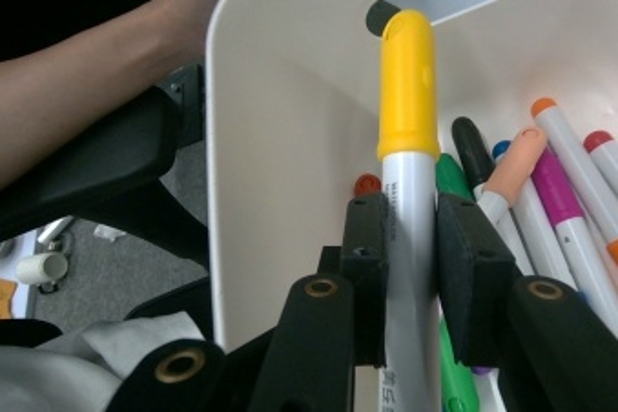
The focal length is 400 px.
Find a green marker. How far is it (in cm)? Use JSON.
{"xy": [460, 391], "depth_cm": 17.8}
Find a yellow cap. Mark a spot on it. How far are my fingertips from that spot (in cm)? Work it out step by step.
Where the fingertips would meet: pixel (401, 218), depth ≈ 11.2 cm
Yellow cap: pixel (409, 103), depth ≈ 10.8 cm
Ahead = object depth - fingertip depth = 10.8 - 11.2 = -0.4 cm
Right of the fingertips ≈ 0.2 cm
Down from the fingertips ≈ -3.2 cm
Straight-line distance = √(ahead² + right² + down²) = √((-0.4)² + 0.2² + (-3.2)²) = 3.2 cm
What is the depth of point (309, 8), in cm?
15.5
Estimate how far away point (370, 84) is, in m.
0.204
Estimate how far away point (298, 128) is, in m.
0.168
